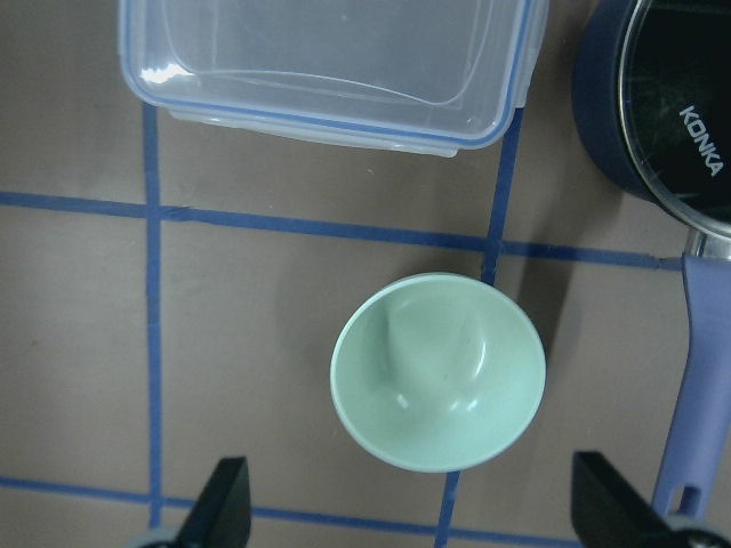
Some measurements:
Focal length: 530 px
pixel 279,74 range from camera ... 12.2 in
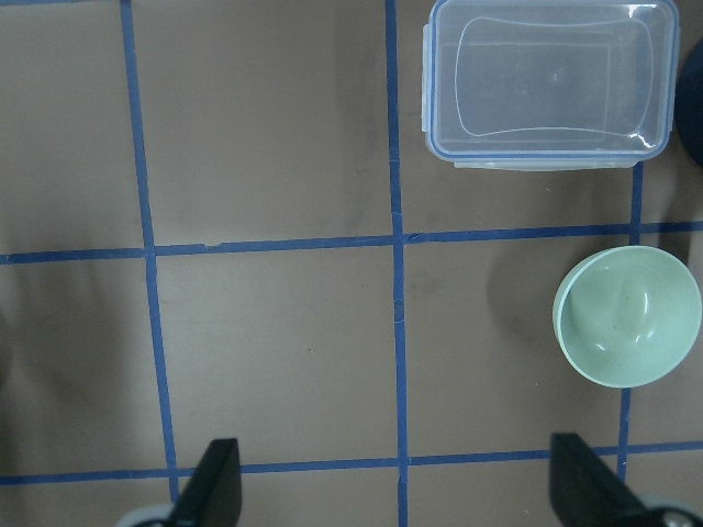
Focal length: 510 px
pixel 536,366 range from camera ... 20.8 in
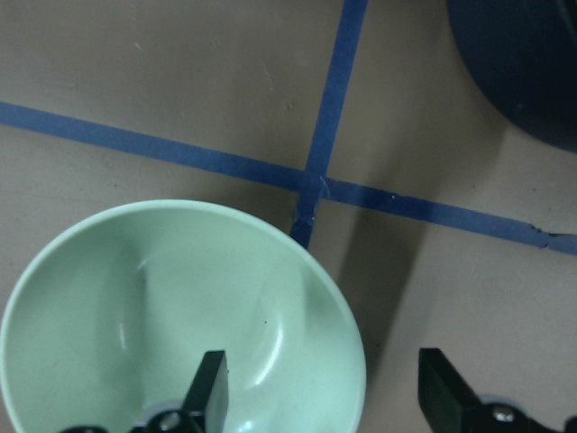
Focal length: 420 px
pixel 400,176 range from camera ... 7.5 in
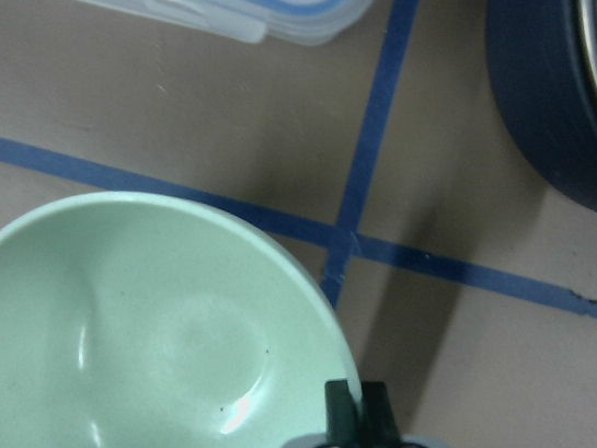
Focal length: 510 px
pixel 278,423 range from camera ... 7.6 in
